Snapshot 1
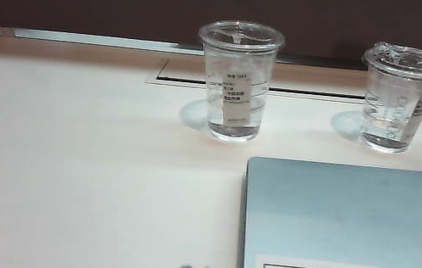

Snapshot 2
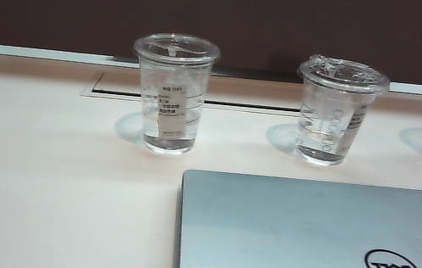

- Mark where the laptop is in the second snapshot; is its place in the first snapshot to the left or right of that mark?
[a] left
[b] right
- b
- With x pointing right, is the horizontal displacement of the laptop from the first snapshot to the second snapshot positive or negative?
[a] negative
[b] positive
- a
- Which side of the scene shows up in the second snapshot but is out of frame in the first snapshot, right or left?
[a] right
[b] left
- a
